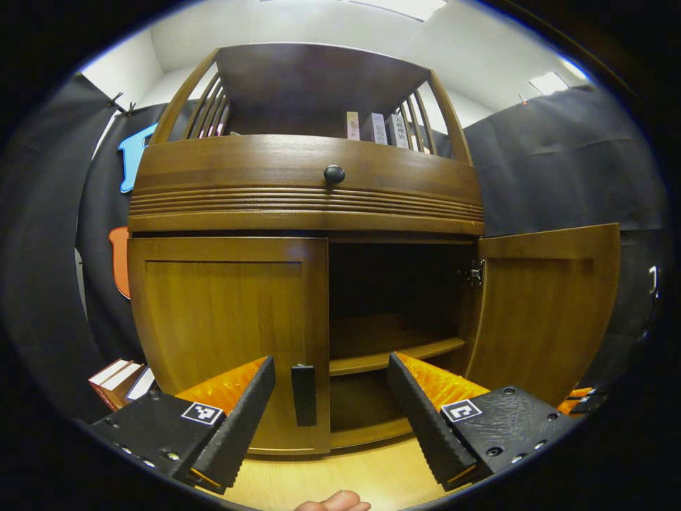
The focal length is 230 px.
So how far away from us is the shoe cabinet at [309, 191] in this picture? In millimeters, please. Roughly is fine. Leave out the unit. 228
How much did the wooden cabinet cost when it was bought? Can't tell from the photo.
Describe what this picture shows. A fisheye view shows a brown wooden cabinet with one lower door open, a pair of black and orange gripper jaws in front of it, and fingertips at the bottom edge.
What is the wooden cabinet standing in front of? The cabinet is standing in front of black fabric sheets.
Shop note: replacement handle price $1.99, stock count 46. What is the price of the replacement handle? The replacement handle costs $1.99.
